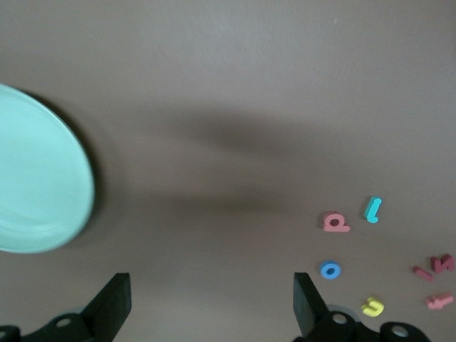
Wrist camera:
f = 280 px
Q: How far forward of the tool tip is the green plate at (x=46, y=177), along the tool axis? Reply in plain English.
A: Around 16.6 cm to go.
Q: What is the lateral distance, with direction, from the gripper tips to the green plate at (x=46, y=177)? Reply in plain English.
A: Roughly 20.9 cm left.
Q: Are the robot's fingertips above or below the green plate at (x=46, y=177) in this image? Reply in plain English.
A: In the image, the robot's fingertips are below the green plate at (x=46, y=177).
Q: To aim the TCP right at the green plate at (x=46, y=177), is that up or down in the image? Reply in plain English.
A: That's a move up.
